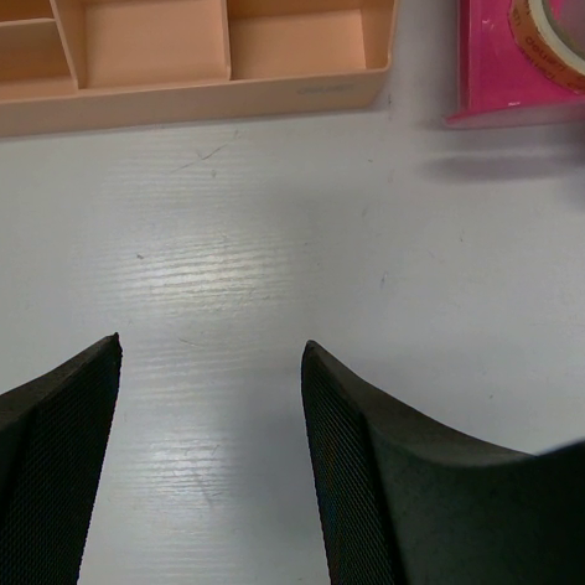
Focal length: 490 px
how far is the tape in front of gripper along the direction its pointing
(Unit: m)
Answer:
approximately 0.139 metres
does the gripper need to shift left to line up with the tape
Answer yes or no.
Answer:
no
